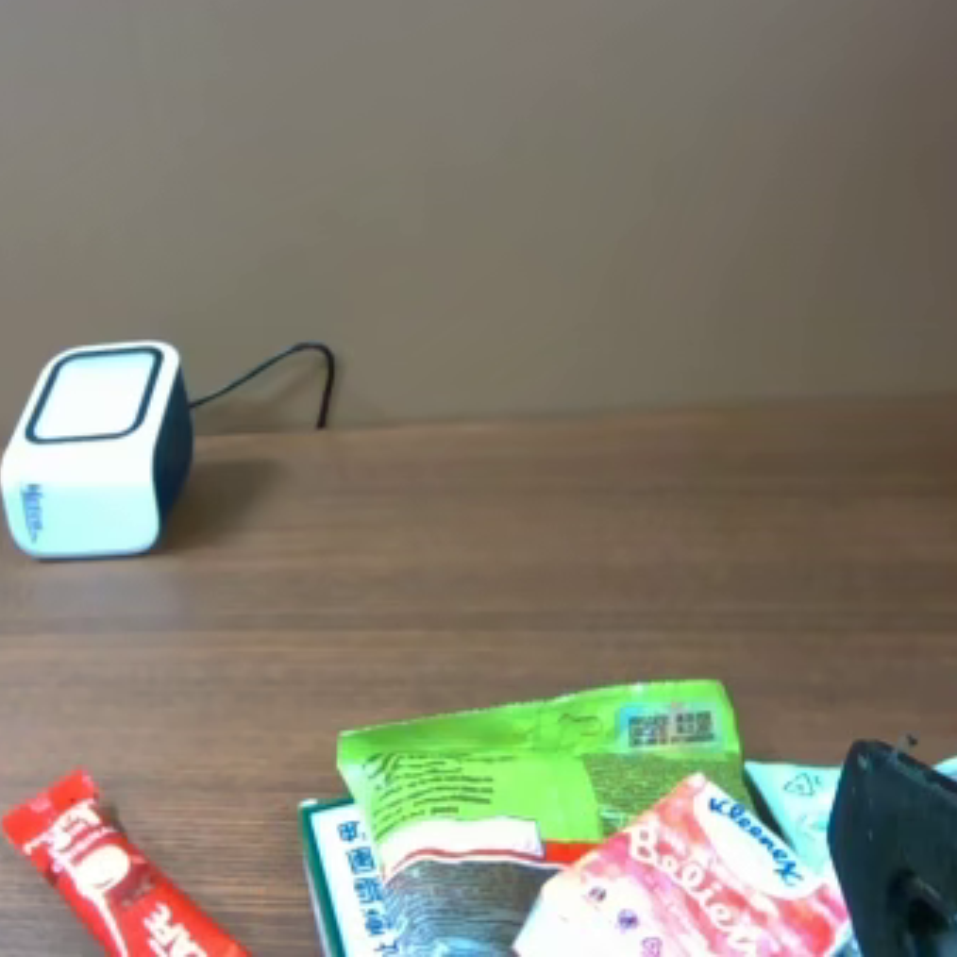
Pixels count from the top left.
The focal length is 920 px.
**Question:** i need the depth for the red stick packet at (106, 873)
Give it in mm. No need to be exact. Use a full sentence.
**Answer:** From the viewpoint of this photo, the red stick packet at (106, 873) is 300 millimetres away.

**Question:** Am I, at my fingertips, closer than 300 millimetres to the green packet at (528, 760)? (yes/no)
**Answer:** Yes

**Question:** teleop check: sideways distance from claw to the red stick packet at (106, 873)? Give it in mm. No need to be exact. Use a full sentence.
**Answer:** The lateral move that lines the hand up with the red stick packet at (106, 873) is 94 millimetres left.

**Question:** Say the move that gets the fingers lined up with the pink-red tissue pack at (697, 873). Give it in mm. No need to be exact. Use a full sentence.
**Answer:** In the plane at right angles to the fingers, the tool must move to align with the pink-red tissue pack at (697, 873) by 79 millimetres right and 128 millimetres down.

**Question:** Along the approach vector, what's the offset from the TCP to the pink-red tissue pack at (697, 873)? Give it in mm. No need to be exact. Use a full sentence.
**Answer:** Depth-wise, along the approach, the pink-red tissue pack at (697, 873) lies in front of the fingers by 98 millimetres.

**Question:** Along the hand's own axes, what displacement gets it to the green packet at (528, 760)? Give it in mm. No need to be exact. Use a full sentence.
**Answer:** The hand-frame displacement from the fingertips to the green packet at (528, 760) is 42 millimetres right, 139 millimetres down and 150 millimetres forward.

